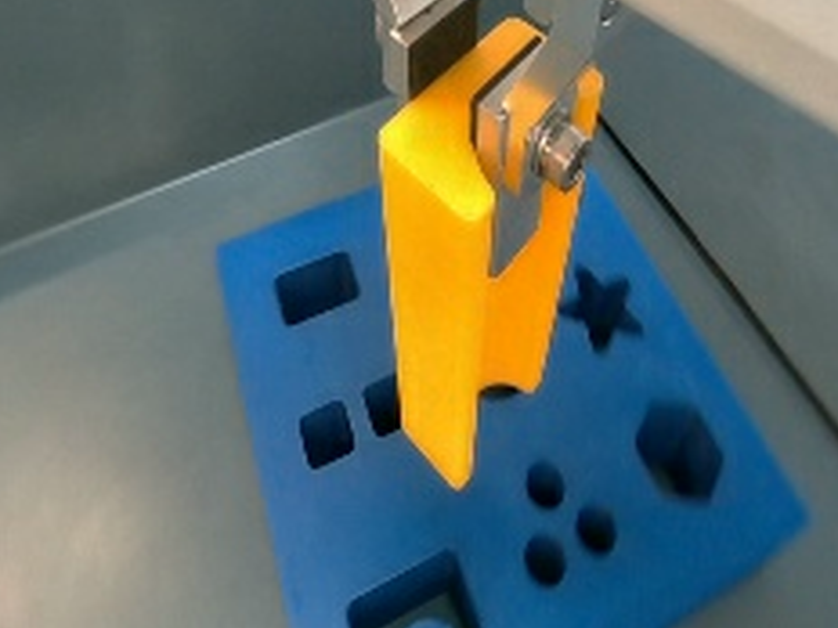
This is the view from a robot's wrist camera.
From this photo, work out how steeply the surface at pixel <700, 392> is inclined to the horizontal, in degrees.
1 degree.
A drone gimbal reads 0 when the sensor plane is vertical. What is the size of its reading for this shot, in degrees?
53 degrees.
